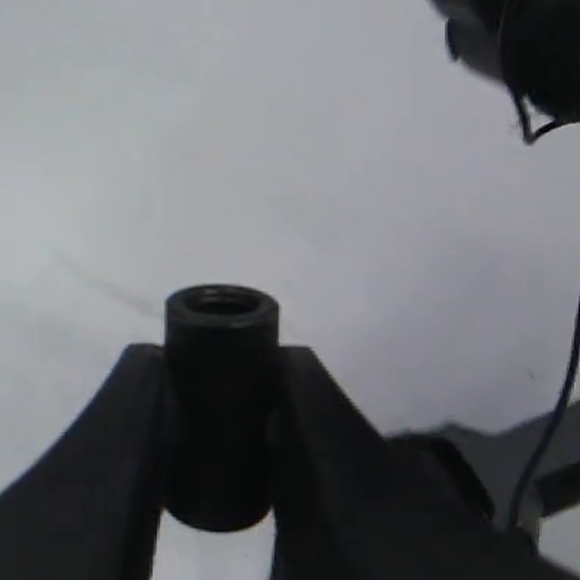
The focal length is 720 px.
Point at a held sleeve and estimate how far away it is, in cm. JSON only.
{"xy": [223, 428], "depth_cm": 10.3}
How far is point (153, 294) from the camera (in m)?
0.748
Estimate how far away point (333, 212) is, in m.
0.690
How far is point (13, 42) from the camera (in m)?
0.699
